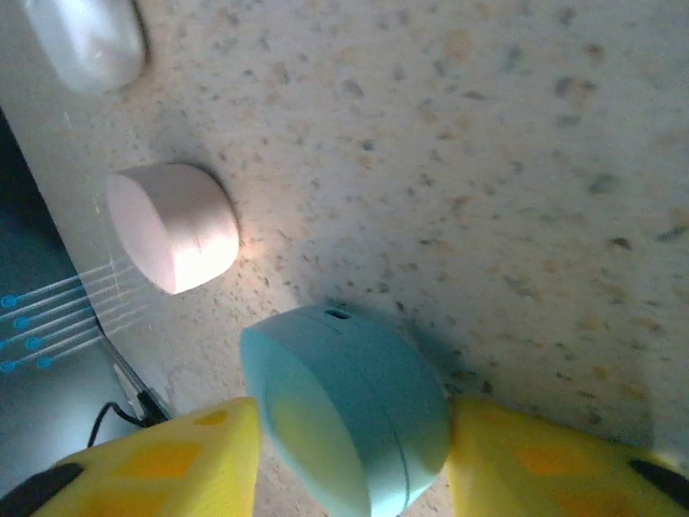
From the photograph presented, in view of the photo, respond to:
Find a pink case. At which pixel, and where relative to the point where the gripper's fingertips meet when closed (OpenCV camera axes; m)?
(178, 226), offset (-0.050, -0.045, 0.029)

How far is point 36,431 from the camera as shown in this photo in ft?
2.159

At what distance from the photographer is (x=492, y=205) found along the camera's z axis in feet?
0.219

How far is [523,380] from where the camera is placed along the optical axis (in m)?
0.076

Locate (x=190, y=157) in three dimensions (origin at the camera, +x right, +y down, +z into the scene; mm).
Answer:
(-54, -37, 147)

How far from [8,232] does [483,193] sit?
2.360ft

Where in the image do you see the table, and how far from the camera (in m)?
[517, 162], 0.061 m

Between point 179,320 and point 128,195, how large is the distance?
0.135 m

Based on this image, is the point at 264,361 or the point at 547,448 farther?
the point at 264,361

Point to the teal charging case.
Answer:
(345,421)

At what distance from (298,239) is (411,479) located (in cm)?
6.4

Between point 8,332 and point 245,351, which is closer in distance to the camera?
point 245,351

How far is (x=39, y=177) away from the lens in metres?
0.486

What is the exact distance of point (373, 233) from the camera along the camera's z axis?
91 mm

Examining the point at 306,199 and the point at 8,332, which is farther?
the point at 8,332

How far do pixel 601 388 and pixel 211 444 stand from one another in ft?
0.207

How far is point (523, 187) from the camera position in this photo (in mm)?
62

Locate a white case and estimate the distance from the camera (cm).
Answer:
[87, 44], 12.5 cm

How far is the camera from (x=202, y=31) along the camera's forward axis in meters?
0.109

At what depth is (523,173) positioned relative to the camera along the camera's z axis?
6.1 centimetres

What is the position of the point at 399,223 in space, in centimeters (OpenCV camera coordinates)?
(1.1, -0.8, 8.4)
